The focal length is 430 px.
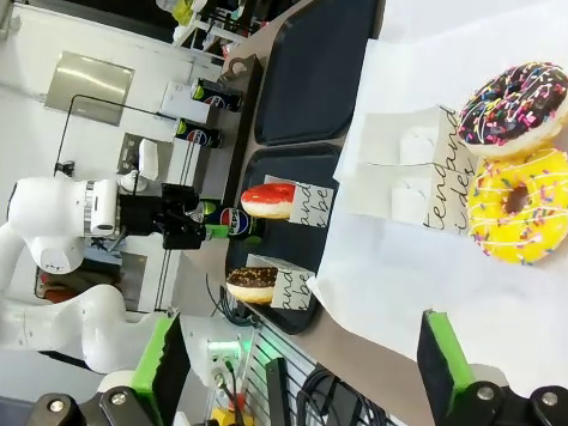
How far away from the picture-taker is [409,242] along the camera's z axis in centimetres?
40.6

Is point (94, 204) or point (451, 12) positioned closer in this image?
point (451, 12)

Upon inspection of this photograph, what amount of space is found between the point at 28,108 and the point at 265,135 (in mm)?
4036

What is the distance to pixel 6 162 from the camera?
12.329 ft

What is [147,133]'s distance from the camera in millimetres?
4311

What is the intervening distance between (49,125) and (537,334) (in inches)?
178.93

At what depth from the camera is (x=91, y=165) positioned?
13.510 feet

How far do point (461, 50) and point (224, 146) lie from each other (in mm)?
696

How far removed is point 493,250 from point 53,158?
4.471m

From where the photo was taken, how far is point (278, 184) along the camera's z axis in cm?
57.2

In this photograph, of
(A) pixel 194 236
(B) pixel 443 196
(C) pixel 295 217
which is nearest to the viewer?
(B) pixel 443 196

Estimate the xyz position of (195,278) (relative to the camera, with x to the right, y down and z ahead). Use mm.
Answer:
(-865, 644, 4177)

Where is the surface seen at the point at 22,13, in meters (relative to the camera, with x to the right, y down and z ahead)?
(-2.740, -2.046, 3.597)

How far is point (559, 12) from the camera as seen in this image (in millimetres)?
282

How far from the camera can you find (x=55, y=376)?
3986 millimetres

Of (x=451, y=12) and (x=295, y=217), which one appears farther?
(x=295, y=217)

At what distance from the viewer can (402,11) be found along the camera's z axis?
0.453 m

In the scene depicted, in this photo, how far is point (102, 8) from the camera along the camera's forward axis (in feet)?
12.976

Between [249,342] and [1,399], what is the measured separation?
14.658 ft

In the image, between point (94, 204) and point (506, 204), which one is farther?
point (94, 204)

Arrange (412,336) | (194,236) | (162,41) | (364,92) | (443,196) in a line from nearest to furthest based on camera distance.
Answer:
(443,196)
(412,336)
(364,92)
(194,236)
(162,41)

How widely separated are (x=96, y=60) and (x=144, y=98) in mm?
664

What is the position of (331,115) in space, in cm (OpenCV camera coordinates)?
(6.7, -13.9, 60.4)
